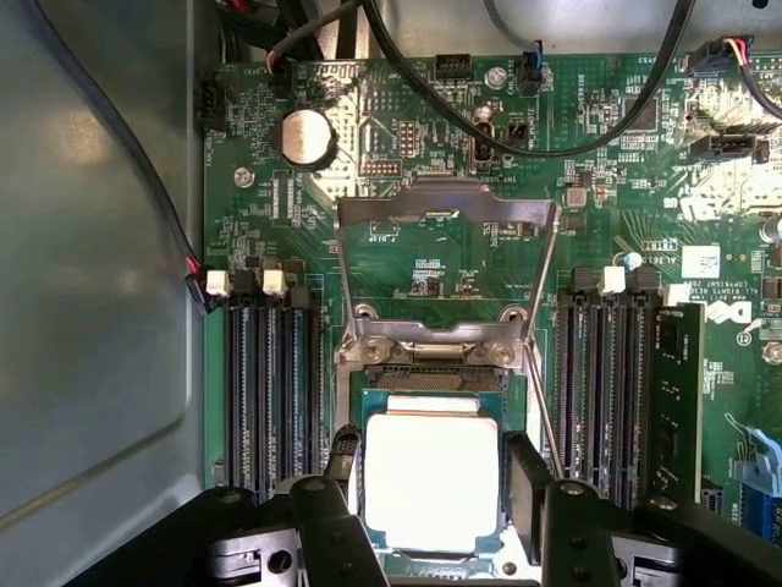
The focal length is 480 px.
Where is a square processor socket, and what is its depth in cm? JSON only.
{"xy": [430, 461], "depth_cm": 13.9}
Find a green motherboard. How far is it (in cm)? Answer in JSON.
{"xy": [666, 204], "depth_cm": 17.2}
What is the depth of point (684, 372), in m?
0.150
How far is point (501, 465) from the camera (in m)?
0.142
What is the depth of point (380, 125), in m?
0.179
